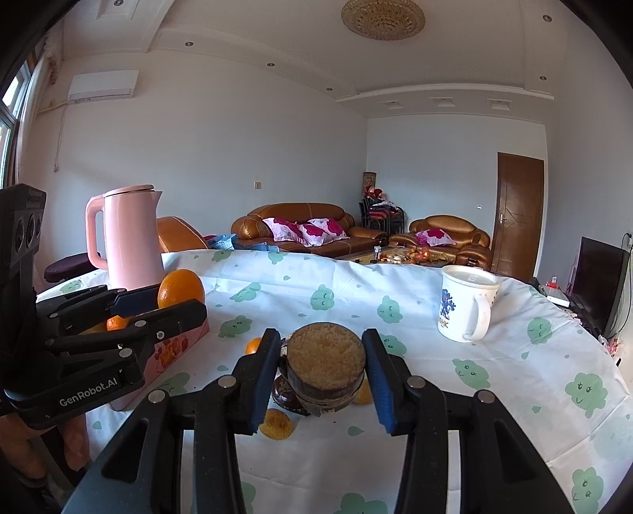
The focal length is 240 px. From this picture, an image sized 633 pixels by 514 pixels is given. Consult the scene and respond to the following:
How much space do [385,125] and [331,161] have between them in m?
1.530

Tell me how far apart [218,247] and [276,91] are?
2697mm

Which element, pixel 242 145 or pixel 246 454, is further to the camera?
pixel 242 145

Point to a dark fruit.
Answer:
[290,395]

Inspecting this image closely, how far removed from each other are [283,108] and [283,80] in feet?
1.644

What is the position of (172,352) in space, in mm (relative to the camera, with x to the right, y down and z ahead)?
(-176, 95, 241)

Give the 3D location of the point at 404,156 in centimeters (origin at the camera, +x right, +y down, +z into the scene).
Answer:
(156.7, -215.3, 394.5)

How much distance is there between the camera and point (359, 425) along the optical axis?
182 millimetres

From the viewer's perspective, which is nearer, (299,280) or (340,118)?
(299,280)

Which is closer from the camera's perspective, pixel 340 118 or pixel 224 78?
pixel 224 78

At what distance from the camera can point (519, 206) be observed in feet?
9.212

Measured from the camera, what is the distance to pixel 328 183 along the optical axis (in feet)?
12.576

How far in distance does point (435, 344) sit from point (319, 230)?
2.725 meters

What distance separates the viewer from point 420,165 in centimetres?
378.4

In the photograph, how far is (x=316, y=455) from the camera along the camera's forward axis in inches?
5.96

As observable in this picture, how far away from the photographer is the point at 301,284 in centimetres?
46.6

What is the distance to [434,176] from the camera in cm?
366.9

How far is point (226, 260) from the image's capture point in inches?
20.18
